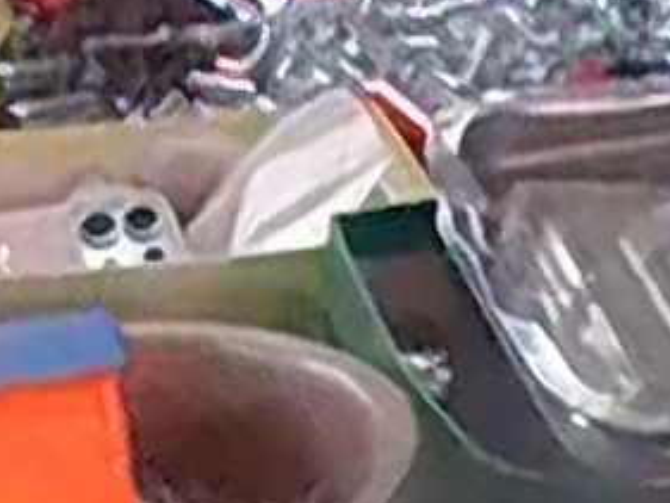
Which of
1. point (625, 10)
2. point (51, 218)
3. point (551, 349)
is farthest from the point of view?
point (625, 10)

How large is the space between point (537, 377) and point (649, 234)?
11.7 cm

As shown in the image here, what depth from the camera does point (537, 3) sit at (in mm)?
1102

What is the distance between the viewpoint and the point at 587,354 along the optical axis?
2.134ft

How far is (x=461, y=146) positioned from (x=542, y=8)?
40.7cm

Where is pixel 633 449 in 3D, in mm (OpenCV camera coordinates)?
(97, 64, 597)

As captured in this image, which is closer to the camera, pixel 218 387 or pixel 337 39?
pixel 218 387

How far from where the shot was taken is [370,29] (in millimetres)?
1196

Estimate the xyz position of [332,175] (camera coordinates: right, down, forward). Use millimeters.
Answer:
(-1, -34, 835)

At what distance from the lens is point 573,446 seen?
0.620 meters

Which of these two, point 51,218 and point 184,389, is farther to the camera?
point 51,218

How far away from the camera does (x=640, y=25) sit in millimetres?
1016

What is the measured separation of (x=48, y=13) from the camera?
5.090 feet

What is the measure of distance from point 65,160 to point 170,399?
0.998 feet

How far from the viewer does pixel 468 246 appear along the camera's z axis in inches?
25.95

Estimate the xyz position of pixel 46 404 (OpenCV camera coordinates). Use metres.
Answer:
(-0.079, 0.042, 0.516)

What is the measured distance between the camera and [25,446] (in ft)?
1.701

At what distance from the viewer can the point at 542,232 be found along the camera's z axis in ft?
2.259

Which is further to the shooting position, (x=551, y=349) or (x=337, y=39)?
(x=337, y=39)

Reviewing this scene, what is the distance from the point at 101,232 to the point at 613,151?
0.289 metres

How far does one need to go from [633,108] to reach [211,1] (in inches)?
26.96

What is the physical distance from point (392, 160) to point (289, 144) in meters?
0.092

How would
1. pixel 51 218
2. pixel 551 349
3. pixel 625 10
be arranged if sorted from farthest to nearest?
1. pixel 625 10
2. pixel 51 218
3. pixel 551 349
